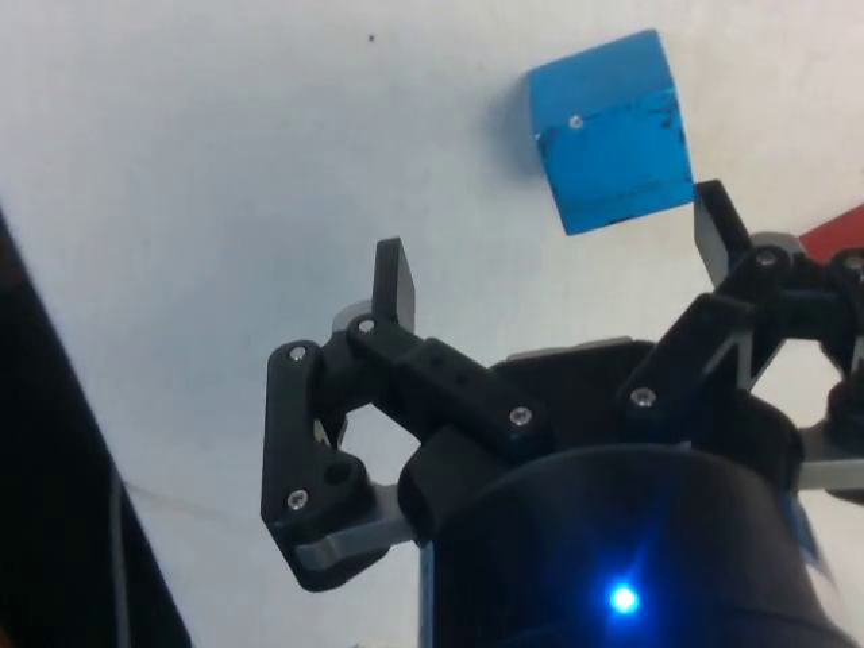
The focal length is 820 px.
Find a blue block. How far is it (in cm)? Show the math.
Location: (609, 130)
Edges: (587, 51), (634, 218)
Span in the image = sqrt((634 - 587)^2 + (218 - 51)^2) = 173 px
Actual span: about 6.7 cm
Depth = focal length * actual span / span in the image = 820 * 6.7 / 173 = 31.8 cm
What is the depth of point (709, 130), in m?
0.341
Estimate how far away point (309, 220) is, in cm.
38.2
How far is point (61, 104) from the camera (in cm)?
34.8
